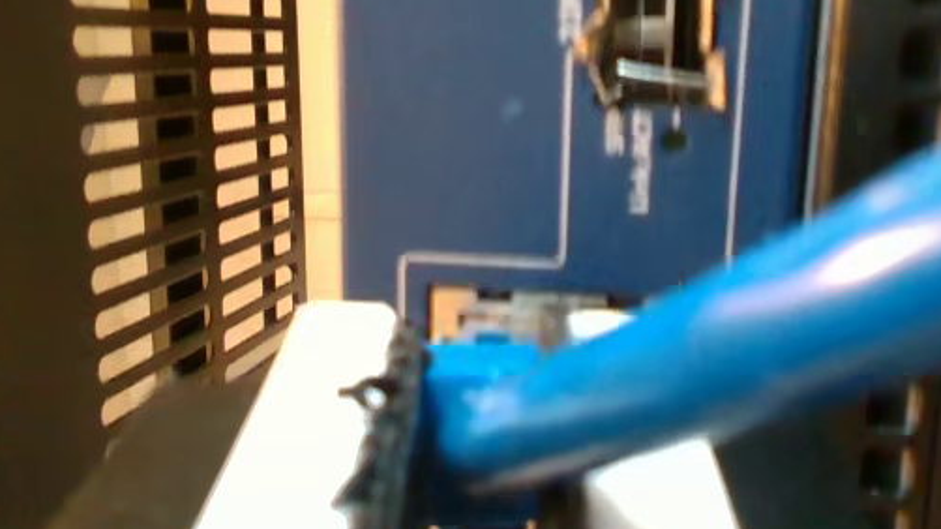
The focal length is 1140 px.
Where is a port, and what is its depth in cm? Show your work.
Location: (645, 45)
Endpoints: (596, 9), (714, 8)
Apparent span = sqrt((714 - 596)**2 + (9 - 8)**2) = 118 px
Physical span ~ 1.0 cm
Distance from the camera = focal length * physical span / apparent span = 1140 * 1.0 / 118 = 9.7 cm
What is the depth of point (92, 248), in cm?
34.7
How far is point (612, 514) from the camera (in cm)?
7.8
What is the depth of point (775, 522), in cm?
7.7
